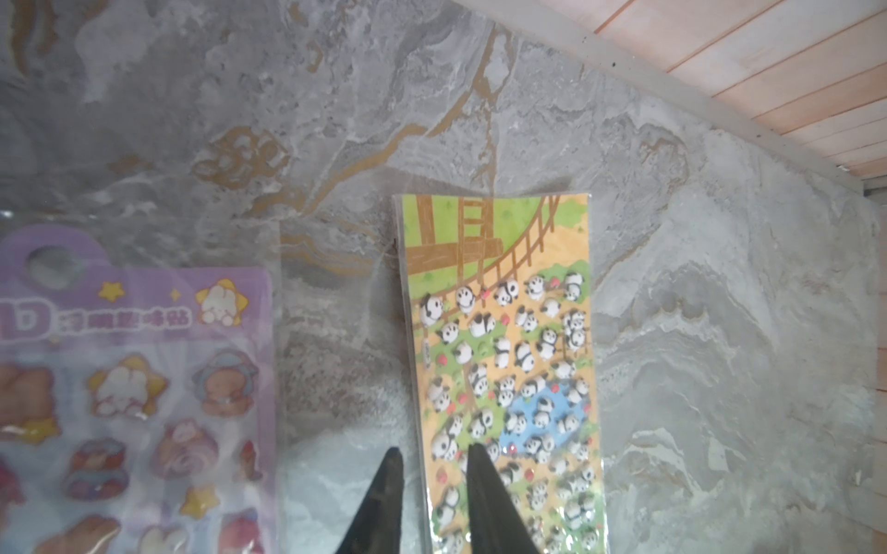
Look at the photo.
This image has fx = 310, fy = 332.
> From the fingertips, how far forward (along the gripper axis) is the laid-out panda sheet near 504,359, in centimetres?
4.4 centimetres
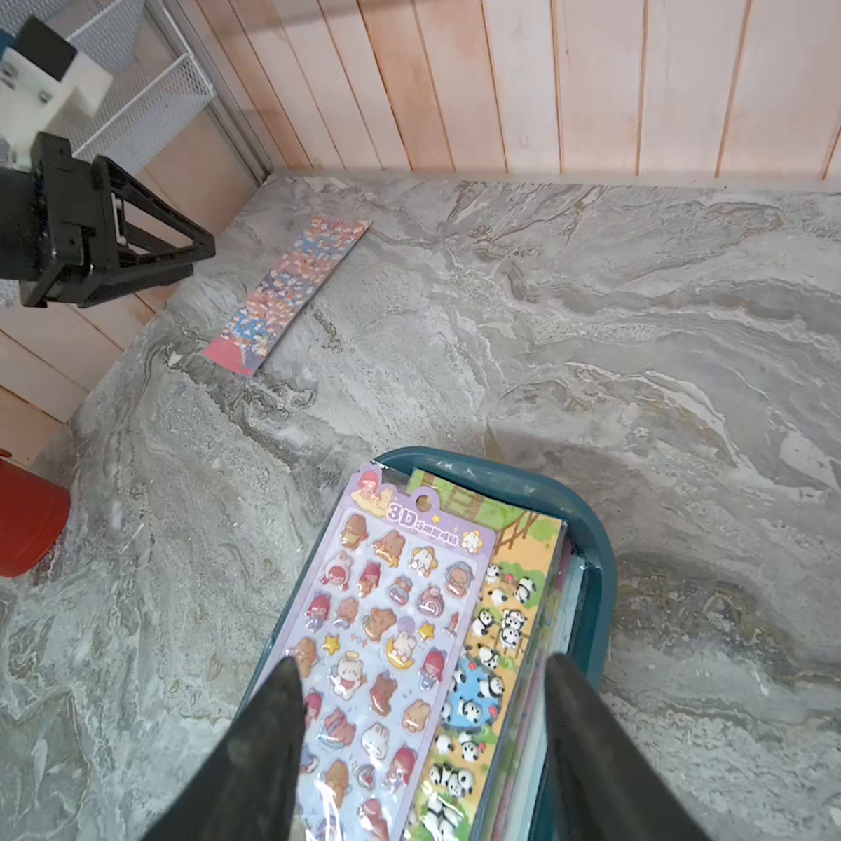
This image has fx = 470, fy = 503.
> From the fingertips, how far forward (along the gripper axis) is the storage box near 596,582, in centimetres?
11.6 centimetres
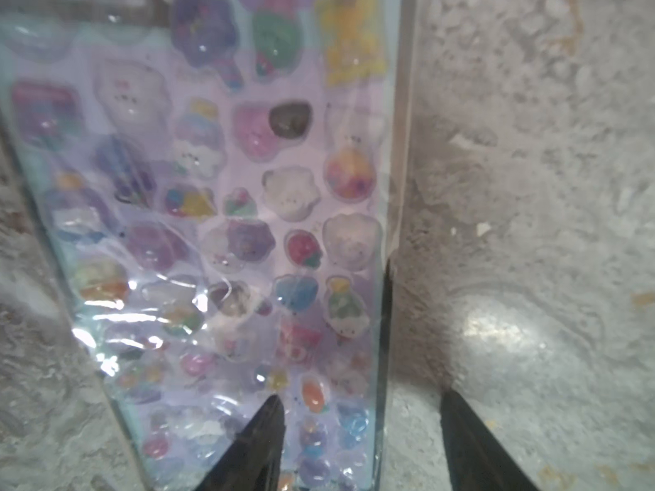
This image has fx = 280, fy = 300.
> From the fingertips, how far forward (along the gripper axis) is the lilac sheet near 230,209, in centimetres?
1.0 centimetres
